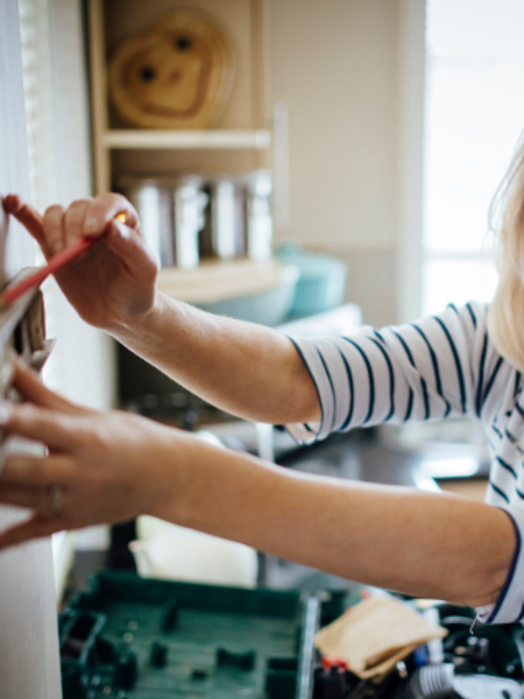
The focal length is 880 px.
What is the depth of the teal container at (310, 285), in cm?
294.7
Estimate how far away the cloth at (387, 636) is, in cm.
139.9
